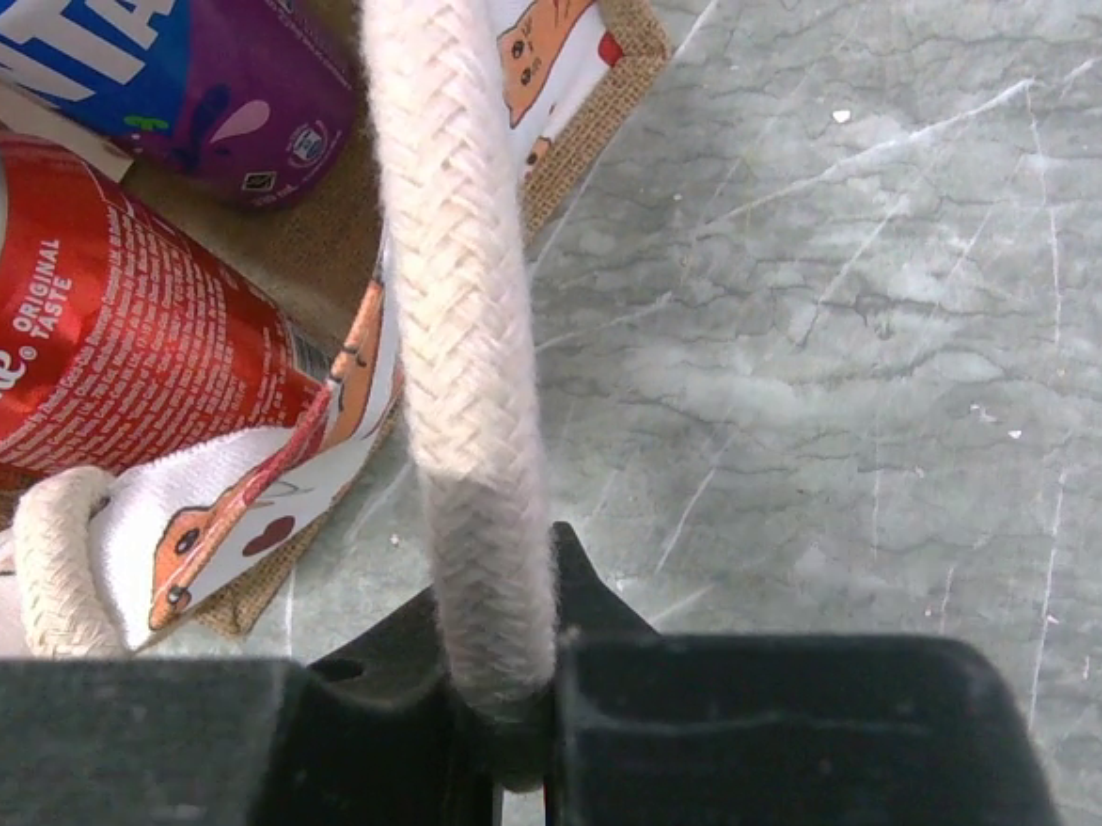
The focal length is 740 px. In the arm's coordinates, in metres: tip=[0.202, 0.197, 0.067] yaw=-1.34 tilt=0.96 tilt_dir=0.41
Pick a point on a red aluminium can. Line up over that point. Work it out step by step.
Red aluminium can: at (106, 347)
Going straight down, the gripper lands at: (601, 519)
Offset right in the image: about -0.073 m
Offset up in the image: about 0.033 m
Image right, in the arm's axes = (cos(yaw), sin(yaw)) = (cos(-1.34), sin(-1.34)) = (0.229, -0.973)
Image up, in the arm's axes = (-sin(yaw), cos(yaw)) = (0.973, 0.229)
Move = offset right * image right + offset up * image up = -0.073 * (0.229, -0.973) + 0.033 * (0.973, 0.229) = (0.015, 0.079) m
Target = tip + move = (0.202, 0.197) + (0.015, 0.079) = (0.217, 0.276) m
Length of the move = sqrt(0.015^2 + 0.079^2) = 0.080 m
Already lined up (within 0.02 m)? 0.080 >= 0.02, so no
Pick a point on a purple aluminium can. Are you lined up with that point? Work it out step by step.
Purple aluminium can: at (232, 93)
Going straight down, the gripper lands at: (601, 519)
Offset right in the image: about -0.087 m
Offset up in the image: about 0.108 m
Image right, in the arm's axes = (cos(yaw), sin(yaw)) = (cos(-1.34), sin(-1.34)) = (0.229, -0.973)
Image up, in the arm's axes = (-sin(yaw), cos(yaw)) = (0.973, 0.229)
Move = offset right * image right + offset up * image up = -0.087 * (0.229, -0.973) + 0.108 * (0.973, 0.229) = (0.085, 0.109) m
Target = tip + move = (0.202, 0.197) + (0.085, 0.109) = (0.287, 0.306) m
Length of the move = sqrt(0.085^2 + 0.109^2) = 0.138 m
Lined up (within 0.02 m)? 0.138 >= 0.02, so no
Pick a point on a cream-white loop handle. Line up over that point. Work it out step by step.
Cream-white loop handle: at (64, 616)
Going straight down, the gripper lands at: (601, 519)
Offset right in the image: about -0.050 m
Offset up in the image: about -0.010 m
Image right, in the arm's axes = (cos(yaw), sin(yaw)) = (cos(-1.34), sin(-1.34)) = (0.229, -0.973)
Image up, in the arm's axes = (-sin(yaw), cos(yaw)) = (0.973, 0.229)
Move = offset right * image right + offset up * image up = -0.050 * (0.229, -0.973) + (-0.010) * (0.973, 0.229) = (-0.021, 0.046) m
Target = tip + move = (0.202, 0.197) + (-0.021, 0.046) = (0.181, 0.243) m
Length of the move = sqrt((-0.021)^2 + 0.046^2) = 0.051 m
Already lined up (within 0.02 m)? 0.051 >= 0.02, so no
